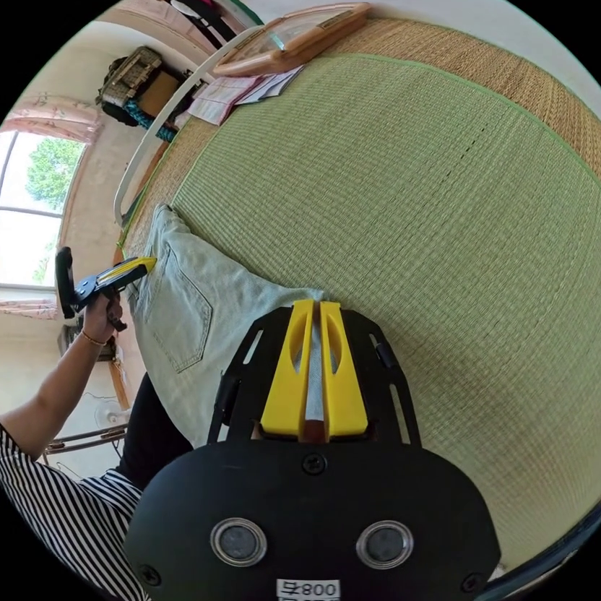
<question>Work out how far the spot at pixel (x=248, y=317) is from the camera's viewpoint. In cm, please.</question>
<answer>I'd say 24.1 cm.</answer>
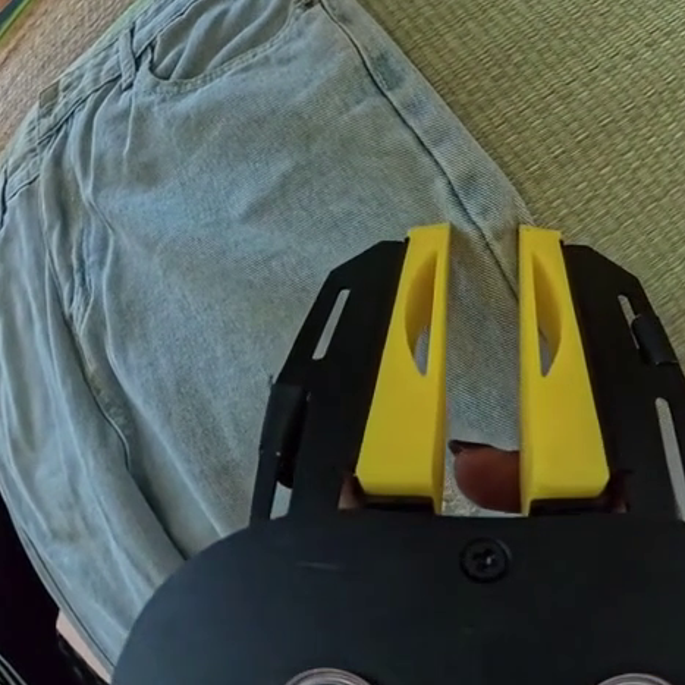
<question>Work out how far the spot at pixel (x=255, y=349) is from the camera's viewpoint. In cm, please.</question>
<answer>I'd say 22.9 cm.</answer>
